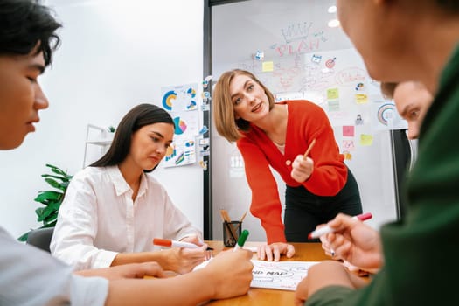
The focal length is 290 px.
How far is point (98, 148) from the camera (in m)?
2.631
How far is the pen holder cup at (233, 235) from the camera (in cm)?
139.6
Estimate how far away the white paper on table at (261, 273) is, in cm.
80.9
